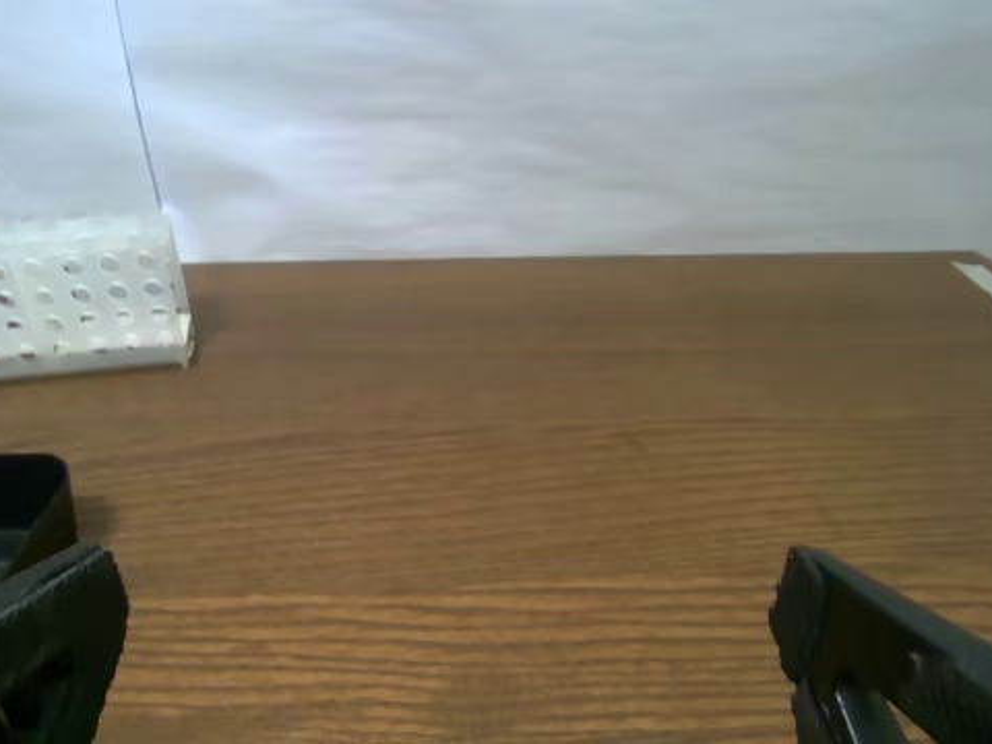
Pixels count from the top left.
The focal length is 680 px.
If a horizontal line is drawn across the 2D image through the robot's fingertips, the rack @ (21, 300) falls above it.
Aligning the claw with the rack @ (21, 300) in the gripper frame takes 278mm to the left and 86mm down.
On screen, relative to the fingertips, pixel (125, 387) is higher.
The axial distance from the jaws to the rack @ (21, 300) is 323mm.
